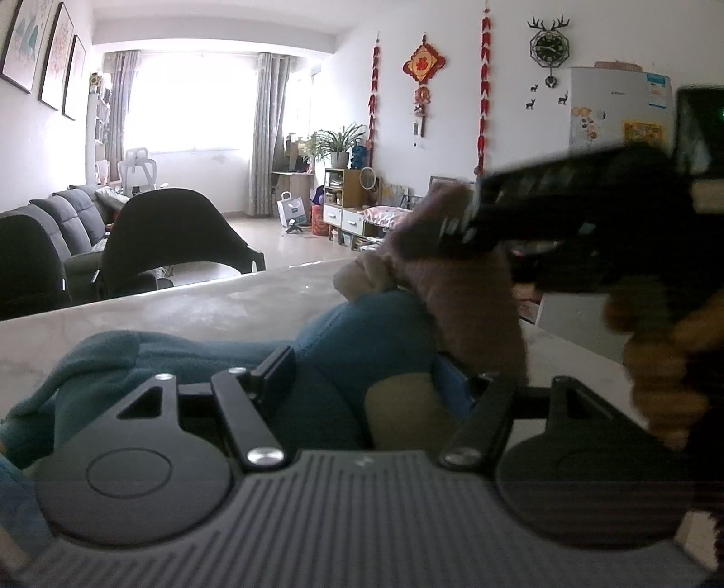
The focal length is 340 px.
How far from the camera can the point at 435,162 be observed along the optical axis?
9.053ft

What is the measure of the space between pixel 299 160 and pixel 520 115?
3.256 meters

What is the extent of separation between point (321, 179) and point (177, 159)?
2078 millimetres

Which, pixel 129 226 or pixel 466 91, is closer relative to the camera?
pixel 129 226

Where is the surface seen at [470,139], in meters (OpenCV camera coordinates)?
(0.869, -1.156, 2.439)

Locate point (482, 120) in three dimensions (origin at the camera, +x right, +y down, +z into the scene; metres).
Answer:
(0.937, -1.273, 2.298)

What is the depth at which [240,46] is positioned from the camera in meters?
3.267

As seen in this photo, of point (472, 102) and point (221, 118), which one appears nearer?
point (472, 102)

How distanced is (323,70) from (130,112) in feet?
8.879

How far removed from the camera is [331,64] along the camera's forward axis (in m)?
3.756

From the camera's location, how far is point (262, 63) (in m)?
4.012

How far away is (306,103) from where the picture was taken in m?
4.342

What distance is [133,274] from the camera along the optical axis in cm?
86.3

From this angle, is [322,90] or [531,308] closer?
[531,308]

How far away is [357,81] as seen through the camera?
3.408 m

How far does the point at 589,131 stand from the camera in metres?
1.199

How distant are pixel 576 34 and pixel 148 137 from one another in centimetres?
475.2

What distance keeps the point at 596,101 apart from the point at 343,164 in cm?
270.2

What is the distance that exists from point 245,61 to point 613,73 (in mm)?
4697

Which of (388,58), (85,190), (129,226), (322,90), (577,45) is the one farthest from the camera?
(322,90)

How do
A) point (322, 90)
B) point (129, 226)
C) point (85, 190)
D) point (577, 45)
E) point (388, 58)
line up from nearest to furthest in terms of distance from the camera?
1. point (129, 226)
2. point (577, 45)
3. point (85, 190)
4. point (388, 58)
5. point (322, 90)

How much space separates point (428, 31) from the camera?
2476 mm

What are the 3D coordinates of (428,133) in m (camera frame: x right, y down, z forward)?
(0.587, -1.346, 2.774)
